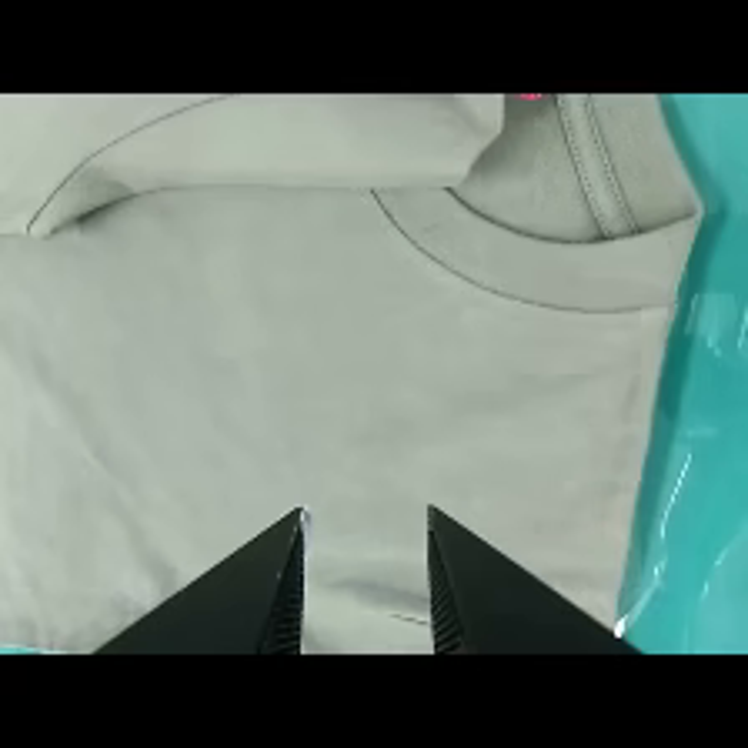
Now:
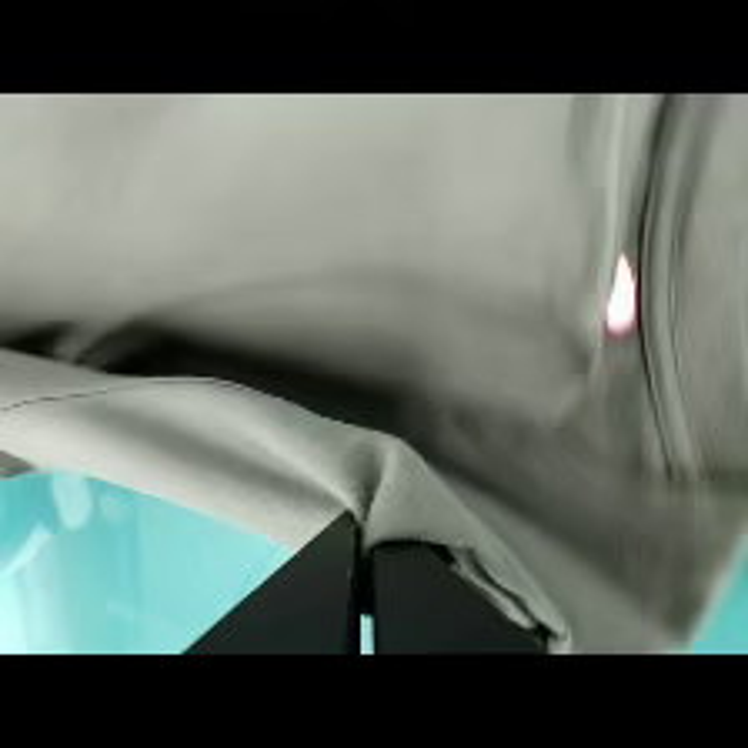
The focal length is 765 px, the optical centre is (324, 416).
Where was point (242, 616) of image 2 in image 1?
on the gripper
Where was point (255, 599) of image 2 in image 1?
on the gripper
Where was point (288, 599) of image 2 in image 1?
on the gripper
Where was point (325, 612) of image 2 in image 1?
on the gripper
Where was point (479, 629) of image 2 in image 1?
on the gripper
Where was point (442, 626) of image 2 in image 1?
on the gripper
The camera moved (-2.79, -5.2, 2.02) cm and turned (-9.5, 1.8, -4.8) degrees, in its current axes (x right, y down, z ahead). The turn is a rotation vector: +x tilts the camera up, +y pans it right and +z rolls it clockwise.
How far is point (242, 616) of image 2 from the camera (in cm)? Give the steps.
Same point in image 1: it moves with the camera, so can't triangulate
Depth ≈ 11.4 cm
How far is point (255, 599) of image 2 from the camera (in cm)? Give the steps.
Same point in image 1: it moves with the camera, so can't triangulate
Depth ≈ 11.8 cm
